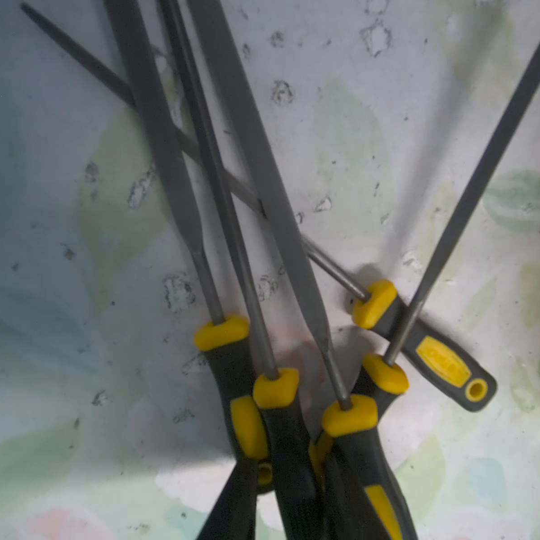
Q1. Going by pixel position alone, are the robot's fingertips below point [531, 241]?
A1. yes

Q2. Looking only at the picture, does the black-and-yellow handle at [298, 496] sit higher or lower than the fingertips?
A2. lower

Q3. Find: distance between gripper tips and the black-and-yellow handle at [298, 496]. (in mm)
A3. 11

